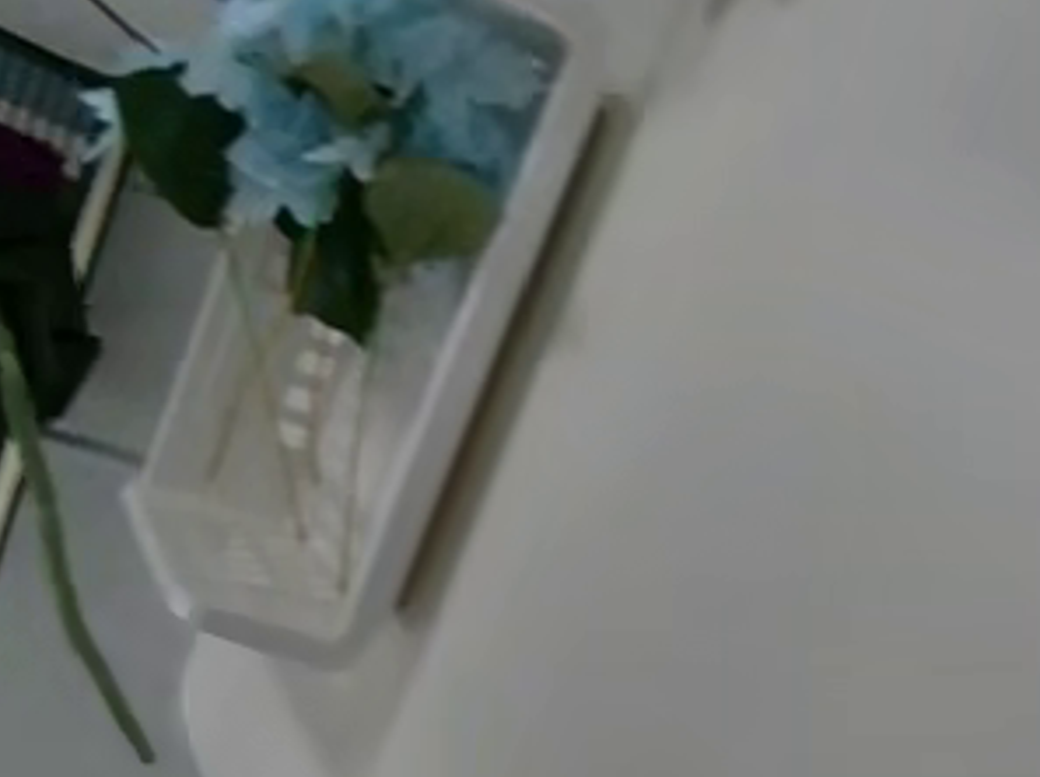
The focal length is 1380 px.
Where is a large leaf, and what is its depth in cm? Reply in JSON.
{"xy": [180, 145], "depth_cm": 77.3}
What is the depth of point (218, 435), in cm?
92.9
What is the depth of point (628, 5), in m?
0.720
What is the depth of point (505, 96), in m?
0.703
